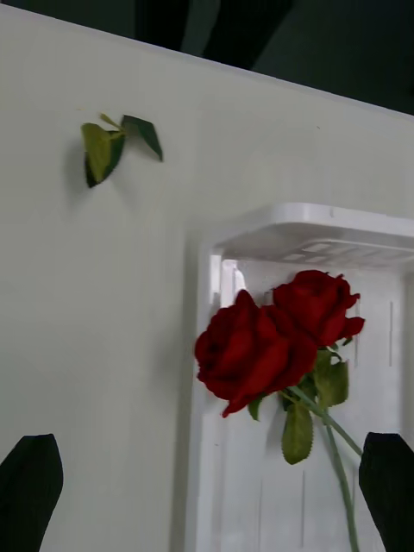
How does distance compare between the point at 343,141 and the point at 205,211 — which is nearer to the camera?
the point at 205,211

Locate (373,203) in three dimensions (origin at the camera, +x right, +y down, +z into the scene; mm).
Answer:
(198, -86, 391)

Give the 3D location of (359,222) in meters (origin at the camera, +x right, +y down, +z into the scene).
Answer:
(0.113, -0.039, 0.243)

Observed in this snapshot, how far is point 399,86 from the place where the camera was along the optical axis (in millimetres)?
1360

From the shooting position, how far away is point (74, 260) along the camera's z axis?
299mm

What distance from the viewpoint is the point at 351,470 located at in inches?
13.68

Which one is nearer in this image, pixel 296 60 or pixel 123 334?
pixel 123 334

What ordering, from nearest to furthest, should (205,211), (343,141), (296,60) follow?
1. (205,211)
2. (343,141)
3. (296,60)

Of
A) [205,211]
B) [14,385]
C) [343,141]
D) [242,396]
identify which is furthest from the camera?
[343,141]

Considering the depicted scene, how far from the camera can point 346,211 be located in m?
0.24

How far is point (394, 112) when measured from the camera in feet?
1.34

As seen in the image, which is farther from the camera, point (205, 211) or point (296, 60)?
point (296, 60)

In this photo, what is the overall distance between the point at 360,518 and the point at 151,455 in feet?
0.77

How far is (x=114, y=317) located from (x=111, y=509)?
0.17m

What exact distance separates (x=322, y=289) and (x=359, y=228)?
0.06 m

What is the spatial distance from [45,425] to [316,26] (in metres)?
1.56

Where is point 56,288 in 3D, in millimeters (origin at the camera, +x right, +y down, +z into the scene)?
(-127, 10, 293)

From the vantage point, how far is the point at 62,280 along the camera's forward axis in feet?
0.97

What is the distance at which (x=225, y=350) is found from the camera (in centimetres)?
23.1

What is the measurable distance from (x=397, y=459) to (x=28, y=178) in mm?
317

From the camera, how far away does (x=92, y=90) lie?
31.3 cm

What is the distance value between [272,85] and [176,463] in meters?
0.40

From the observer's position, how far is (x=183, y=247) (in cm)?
32.6
